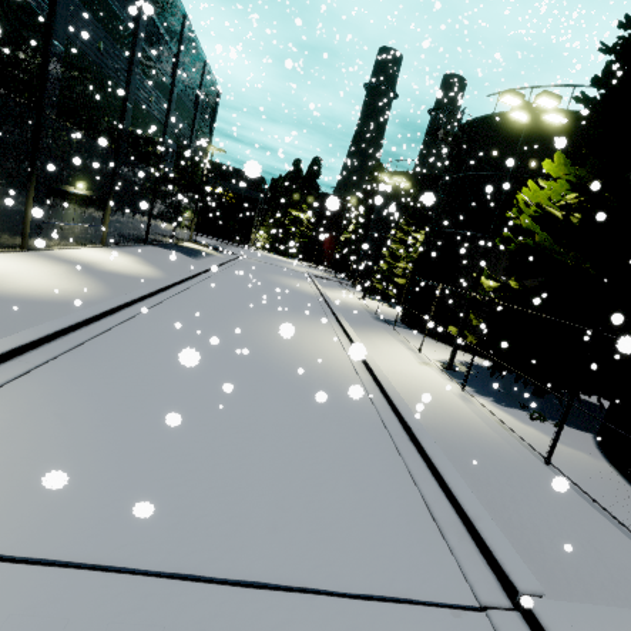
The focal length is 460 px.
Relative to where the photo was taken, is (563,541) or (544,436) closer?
(563,541)

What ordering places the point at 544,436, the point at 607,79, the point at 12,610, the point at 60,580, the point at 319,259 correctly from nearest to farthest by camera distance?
the point at 12,610
the point at 60,580
the point at 544,436
the point at 607,79
the point at 319,259

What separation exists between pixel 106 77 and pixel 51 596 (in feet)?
81.4

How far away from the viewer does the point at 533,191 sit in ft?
52.8

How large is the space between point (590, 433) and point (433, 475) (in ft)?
27.8

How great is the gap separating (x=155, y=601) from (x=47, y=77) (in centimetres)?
1974

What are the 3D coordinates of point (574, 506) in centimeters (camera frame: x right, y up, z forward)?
(470, -346, 745)

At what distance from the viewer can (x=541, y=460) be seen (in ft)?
31.0

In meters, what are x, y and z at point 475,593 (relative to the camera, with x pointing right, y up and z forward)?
(1.82, -3.17, 4.73)

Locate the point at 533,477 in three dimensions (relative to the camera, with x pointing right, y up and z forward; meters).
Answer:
(4.36, -3.26, 8.37)

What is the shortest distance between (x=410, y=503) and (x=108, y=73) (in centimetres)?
2469

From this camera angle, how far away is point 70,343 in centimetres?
989

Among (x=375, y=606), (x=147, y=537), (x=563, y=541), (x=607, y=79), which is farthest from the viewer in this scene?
(x=607, y=79)

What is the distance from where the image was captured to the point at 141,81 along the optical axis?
2812cm

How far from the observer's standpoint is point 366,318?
27433 millimetres

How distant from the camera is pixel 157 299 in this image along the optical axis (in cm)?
1660

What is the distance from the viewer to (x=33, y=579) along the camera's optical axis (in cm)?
393

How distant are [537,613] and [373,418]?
5.88 meters

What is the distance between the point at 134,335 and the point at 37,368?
347cm

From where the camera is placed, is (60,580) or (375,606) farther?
(375,606)

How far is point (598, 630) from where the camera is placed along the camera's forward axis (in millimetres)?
4191

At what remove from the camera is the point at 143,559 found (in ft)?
14.4

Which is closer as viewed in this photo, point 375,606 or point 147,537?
point 375,606
